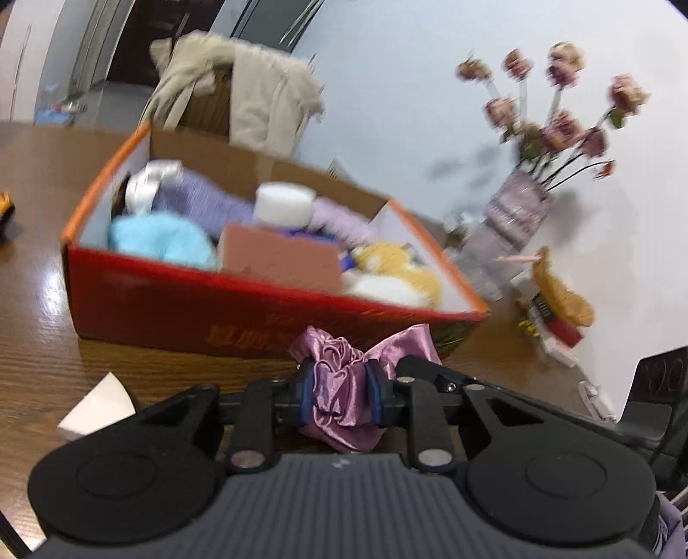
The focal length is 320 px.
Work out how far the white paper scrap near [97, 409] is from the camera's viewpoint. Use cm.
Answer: 11.0 centimetres
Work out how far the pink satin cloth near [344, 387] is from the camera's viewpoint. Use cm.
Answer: 14.0 centimetres
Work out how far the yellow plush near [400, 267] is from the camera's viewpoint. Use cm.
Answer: 31.5 centimetres
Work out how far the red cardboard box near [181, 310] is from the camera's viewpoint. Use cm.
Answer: 15.7 centimetres
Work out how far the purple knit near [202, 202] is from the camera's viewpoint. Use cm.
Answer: 26.4 centimetres
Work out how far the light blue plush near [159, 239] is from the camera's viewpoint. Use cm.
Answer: 19.3 centimetres
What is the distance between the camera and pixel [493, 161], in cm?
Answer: 80.9 centimetres
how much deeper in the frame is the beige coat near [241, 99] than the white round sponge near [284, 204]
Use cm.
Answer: 51.2 centimetres
